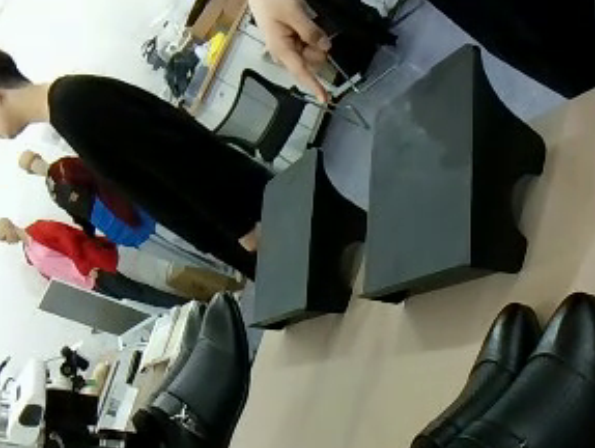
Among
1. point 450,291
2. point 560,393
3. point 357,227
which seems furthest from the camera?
point 357,227

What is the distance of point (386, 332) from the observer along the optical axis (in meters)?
0.914

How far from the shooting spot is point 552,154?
747 mm

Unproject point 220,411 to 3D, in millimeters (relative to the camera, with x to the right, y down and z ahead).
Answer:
(-91, 213, 845)

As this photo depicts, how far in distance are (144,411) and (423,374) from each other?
0.328m

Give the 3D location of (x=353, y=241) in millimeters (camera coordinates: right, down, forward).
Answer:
(81, 25, 1092)

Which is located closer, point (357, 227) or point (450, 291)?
point (450, 291)

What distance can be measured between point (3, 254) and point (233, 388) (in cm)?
480.4

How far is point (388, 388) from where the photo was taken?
846 mm

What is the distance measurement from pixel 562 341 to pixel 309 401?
54.5cm

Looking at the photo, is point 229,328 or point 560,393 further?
point 229,328

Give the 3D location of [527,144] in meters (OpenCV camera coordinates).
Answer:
(0.237, -0.086, 0.756)

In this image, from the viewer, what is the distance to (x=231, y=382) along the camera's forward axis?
0.856m

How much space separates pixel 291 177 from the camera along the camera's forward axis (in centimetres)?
118.5

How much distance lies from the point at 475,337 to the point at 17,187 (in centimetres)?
514.6

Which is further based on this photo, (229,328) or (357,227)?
(357,227)

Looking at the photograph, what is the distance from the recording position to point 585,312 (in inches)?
21.56

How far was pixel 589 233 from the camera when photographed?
0.640 metres

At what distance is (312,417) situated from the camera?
995mm

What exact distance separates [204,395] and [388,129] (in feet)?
1.240

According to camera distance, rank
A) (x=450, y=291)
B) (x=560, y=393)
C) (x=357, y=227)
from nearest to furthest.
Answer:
(x=560, y=393)
(x=450, y=291)
(x=357, y=227)

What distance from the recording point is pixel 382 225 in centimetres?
85.8

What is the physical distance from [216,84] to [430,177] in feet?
13.021
